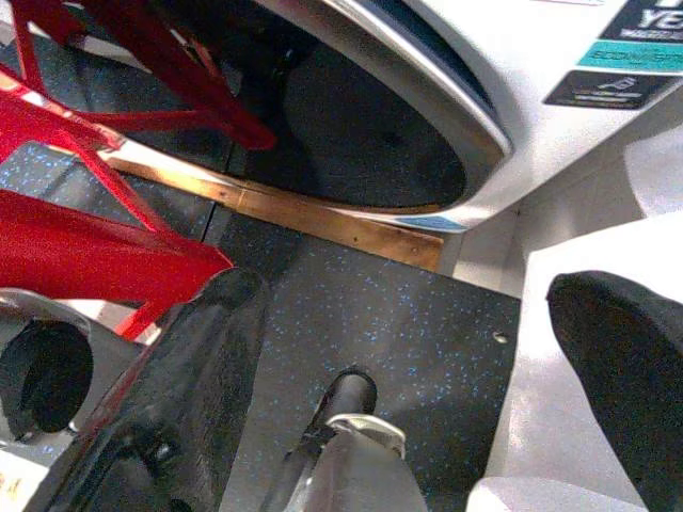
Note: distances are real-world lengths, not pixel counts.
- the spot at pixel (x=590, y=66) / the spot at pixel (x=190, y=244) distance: 52.4 cm
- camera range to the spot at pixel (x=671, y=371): 6.5 cm
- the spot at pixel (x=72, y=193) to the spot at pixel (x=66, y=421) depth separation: 36.3 cm
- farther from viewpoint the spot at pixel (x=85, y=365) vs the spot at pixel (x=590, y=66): the spot at pixel (x=85, y=365)
